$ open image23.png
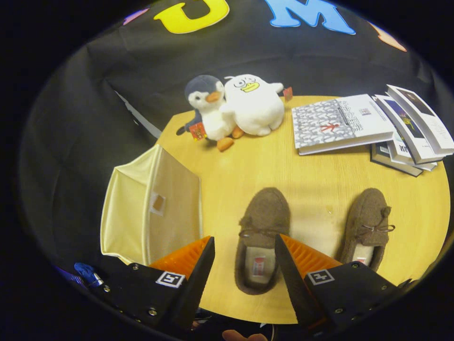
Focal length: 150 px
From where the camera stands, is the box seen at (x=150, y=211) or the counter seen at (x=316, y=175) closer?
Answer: In the depth comparison of the box seen at (x=150, y=211) and the counter seen at (x=316, y=175), the closer one is the box.
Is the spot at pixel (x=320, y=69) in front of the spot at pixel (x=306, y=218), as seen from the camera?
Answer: no
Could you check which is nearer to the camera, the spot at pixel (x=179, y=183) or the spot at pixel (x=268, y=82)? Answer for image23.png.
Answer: Measured from the camera, the closer of the spot at pixel (x=179, y=183) and the spot at pixel (x=268, y=82) is the spot at pixel (x=179, y=183).
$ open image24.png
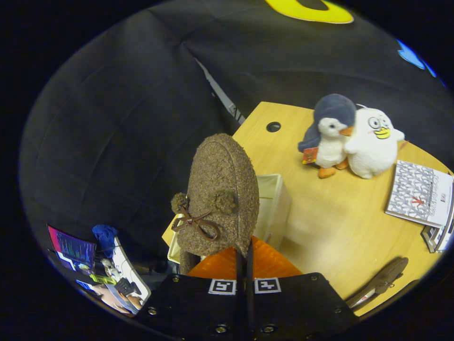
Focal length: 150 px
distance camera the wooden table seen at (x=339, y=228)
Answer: The z-distance from the camera to the wooden table seen at (x=339, y=228) is 28.6 cm.
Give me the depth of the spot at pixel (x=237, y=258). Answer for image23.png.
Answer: The depth of the spot at pixel (x=237, y=258) is 26.1 cm.
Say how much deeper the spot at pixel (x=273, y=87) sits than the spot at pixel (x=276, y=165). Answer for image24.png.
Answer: Along the optical axis, the spot at pixel (x=273, y=87) is offset behind the spot at pixel (x=276, y=165) by 10.0 cm.
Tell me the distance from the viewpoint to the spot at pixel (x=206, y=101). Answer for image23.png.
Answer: Looking through the camera, the spot at pixel (x=206, y=101) is about 34.2 cm away.
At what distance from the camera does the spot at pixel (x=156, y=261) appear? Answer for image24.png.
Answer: In camera coordinates, the spot at pixel (x=156, y=261) has a depth of 100.9 cm.
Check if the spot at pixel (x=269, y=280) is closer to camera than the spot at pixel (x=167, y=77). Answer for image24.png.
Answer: yes
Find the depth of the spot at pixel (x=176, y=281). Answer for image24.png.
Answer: Relative to the camera, the spot at pixel (x=176, y=281) sits at a depth of 6.1 cm.
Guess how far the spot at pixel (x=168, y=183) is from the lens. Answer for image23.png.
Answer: Measured from the camera, the spot at pixel (x=168, y=183) is 29.1 cm away.
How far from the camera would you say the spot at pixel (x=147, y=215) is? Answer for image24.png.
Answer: Looking through the camera, the spot at pixel (x=147, y=215) is about 85.3 cm away.
